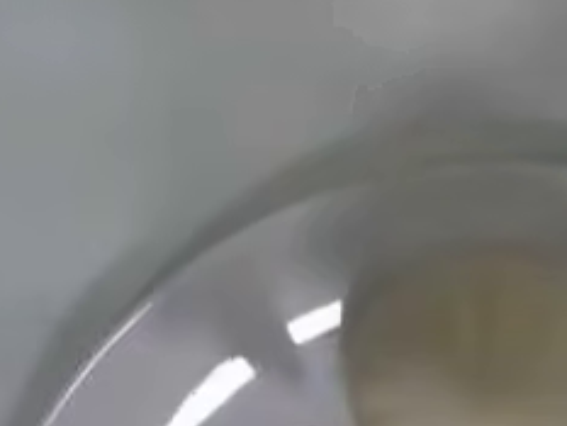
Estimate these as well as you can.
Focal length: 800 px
What's the camera's distance to the baozi @ (480, 373)? (Unit: cm) Reply in plain English.

Seen from the camera, the baozi @ (480, 373) lies at a depth of 23.7 cm.

I need to know which is nearer the camera, the surface at (565, 256) or the surface at (135, 37). Reply in plain English.

In the depth comparison of the surface at (565, 256) and the surface at (135, 37), the closer one is the surface at (565, 256).

Tell me the distance between the camera and the surface at (405, 186). (Unit: cm) Reply in plain English.

The surface at (405, 186) has a depth from the camera of 24.7 cm.

If I'm looking through this camera, how far away is the surface at (492, 244)? (Unit: cm) Reply in plain English.

Looking through the camera, the surface at (492, 244) is about 24.0 cm away.

Give me the depth of the surface at (512, 230). (Unit: cm) Reply in plain English.

The surface at (512, 230) has a depth from the camera of 23.9 cm.

Give the 3D distance separating the baozi @ (480, 373) and the surface at (135, 37). (Unit: cm) Reply in plain English.

Measured in 3D, the distance from the baozi @ (480, 373) to the surface at (135, 37) is 15.4 cm.

How far does the surface at (475, 242) lie from the point of view of this shot? (Unit: cm) Reply in plain English.

The z-distance from the camera to the surface at (475, 242) is 24.1 cm.

Let me know the depth of the surface at (451, 79). (Unit: cm) Reply in plain English.

Measured from the camera, the surface at (451, 79) is 25.7 cm away.

